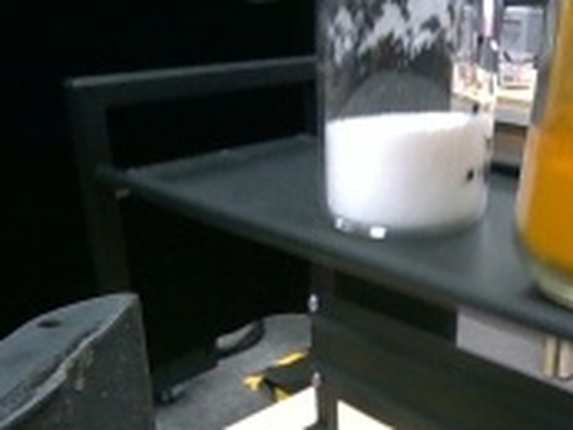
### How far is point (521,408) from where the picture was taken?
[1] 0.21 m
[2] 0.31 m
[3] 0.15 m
2

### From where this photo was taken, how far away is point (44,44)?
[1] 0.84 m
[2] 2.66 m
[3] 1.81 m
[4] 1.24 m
4

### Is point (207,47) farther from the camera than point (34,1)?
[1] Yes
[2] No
1

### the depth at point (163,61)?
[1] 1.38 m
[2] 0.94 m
1

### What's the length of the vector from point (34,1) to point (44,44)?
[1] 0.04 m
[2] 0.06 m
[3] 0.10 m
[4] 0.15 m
2

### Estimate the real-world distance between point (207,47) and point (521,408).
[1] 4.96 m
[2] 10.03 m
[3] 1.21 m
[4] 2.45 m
3

